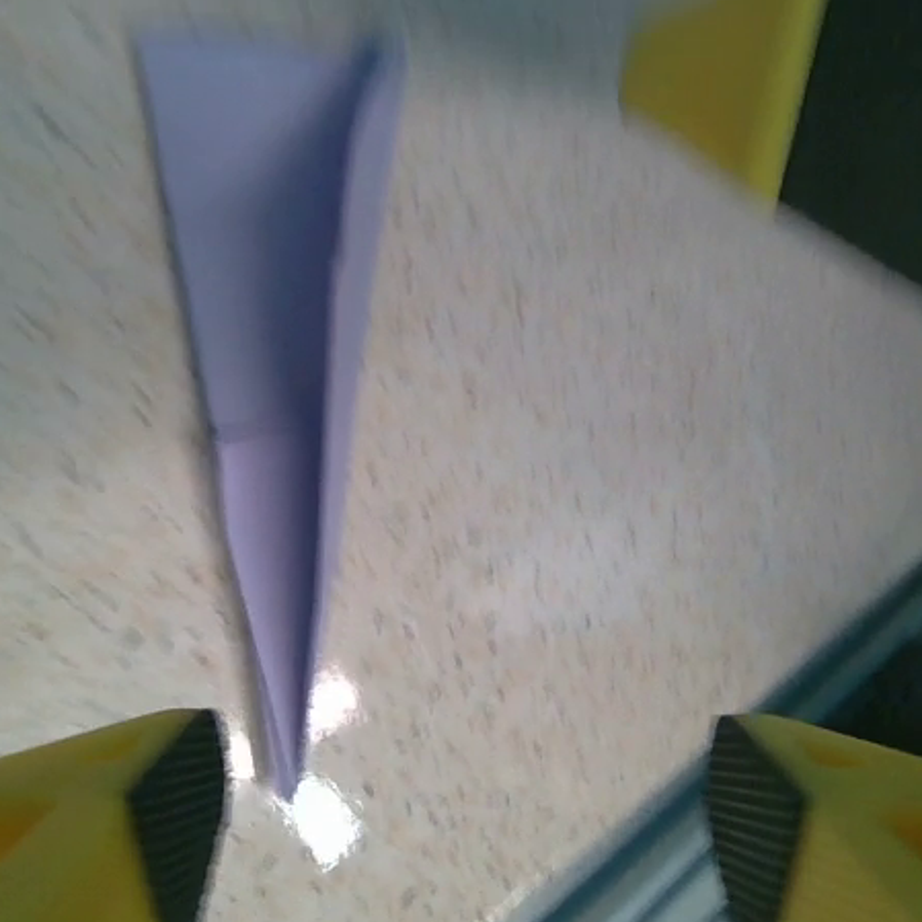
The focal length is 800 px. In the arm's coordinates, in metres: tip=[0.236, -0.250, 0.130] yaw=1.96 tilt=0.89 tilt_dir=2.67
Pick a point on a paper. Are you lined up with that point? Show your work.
Paper: pixel (274, 136)
Where the gripper would land if lowered vertically: (109, 629)
Gap right in the image: about 0.040 m
Gap up in the image: about 0.129 m
Image right, in the arm's axes = (cos(yaw), sin(yaw)) = (cos(1.96), sin(1.96)) = (-0.379, 0.925)
Image up, in the arm's axes = (-sin(yaw), cos(yaw)) = (-0.925, -0.379)
Move = gap right * image right + gap up * image up = 0.040 * (-0.379, 0.925) + 0.129 * (-0.925, -0.379) = (-0.134, -0.012) m
New position = tip + move = (0.236, -0.250) + (-0.134, -0.012) = (0.102, -0.262) m
Length of the move = sqrt((-0.134)^2 + (-0.012)^2) = 0.135 m
Lined up (within 0.02 m)? 0.135 >= 0.02, so no
